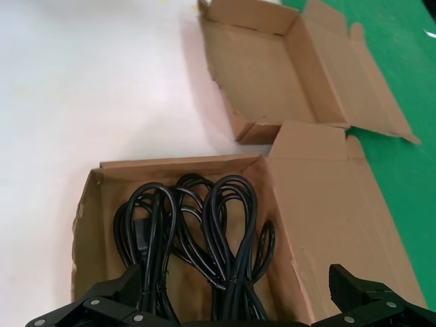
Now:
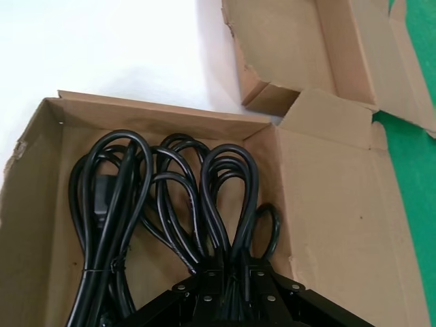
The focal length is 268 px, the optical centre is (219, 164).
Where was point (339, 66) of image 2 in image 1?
[312, 91]
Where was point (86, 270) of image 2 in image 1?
[141, 293]
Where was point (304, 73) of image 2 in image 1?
[283, 103]
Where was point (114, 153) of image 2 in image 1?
[143, 200]
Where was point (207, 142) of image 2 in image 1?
[212, 178]
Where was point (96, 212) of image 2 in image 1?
[139, 248]
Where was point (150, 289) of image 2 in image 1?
[185, 303]
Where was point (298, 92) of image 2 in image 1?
[279, 125]
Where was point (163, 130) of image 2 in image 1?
[177, 174]
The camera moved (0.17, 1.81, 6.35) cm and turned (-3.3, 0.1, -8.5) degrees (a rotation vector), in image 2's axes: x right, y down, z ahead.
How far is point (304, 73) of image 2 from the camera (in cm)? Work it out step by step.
Match in image 1: (283, 103)
Lens distortion: small
Without the rotation = (283, 103) rotated by (3.3, -0.1, 8.5) degrees = (293, 97)
Disparity in y = 97 - 73 = 24 px
Pixels from centre = 97 - 164 = -67 px
Depth = (focal length · move down - pixels from centre · move ahead) / disparity = (268 · 1.81 - (-67) · 6.35) / 24 = (485.08 - (-425.45)) / 24 = 910.53 / 24 = 37.9 cm
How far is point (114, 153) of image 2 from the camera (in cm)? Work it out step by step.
Match in image 1: (143, 200)
Lens distortion: small
Without the rotation = (143, 200) rotated by (3.3, -0.1, 8.5) degrees = (140, 173)
Disparity in x = 140 - 114 = 26 px
Pixels from centre = 140 - 219 = -79 px
Depth = (focal length · move right - pixels from centre · move ahead) / disparity = (268 · 0.17 - (-79) · 6.35) / 26 = (45.56 - (-501.65)) / 26 = 547.21 / 26 = 21.0 cm
